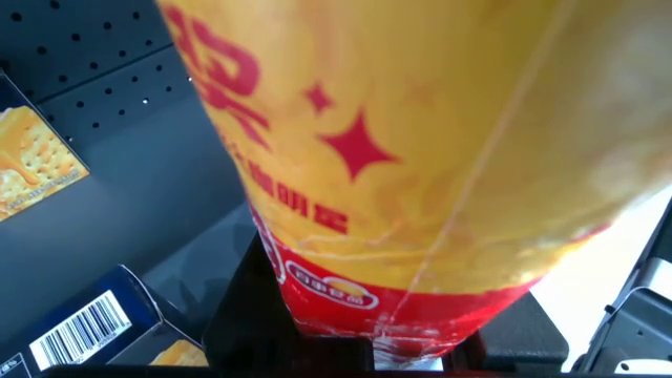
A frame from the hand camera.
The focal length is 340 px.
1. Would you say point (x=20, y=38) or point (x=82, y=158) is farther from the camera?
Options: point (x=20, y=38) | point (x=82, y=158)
point (x=82, y=158)
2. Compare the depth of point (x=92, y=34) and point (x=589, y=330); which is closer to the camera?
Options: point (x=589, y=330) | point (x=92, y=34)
point (x=92, y=34)
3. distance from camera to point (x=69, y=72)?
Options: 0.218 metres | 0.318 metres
0.318 metres
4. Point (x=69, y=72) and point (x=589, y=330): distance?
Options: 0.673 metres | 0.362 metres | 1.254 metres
0.673 metres
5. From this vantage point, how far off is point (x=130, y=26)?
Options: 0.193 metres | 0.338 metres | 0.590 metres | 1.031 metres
0.338 metres
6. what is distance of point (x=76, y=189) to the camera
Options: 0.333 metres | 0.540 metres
0.333 metres
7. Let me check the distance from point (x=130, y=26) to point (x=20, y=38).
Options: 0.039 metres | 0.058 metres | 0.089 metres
0.089 metres
